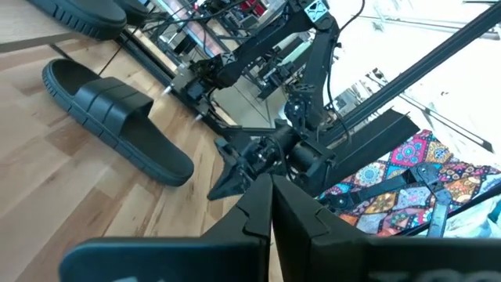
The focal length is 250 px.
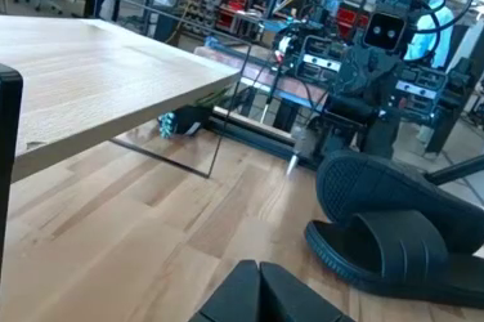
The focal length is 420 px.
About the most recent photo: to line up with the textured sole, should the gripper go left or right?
right
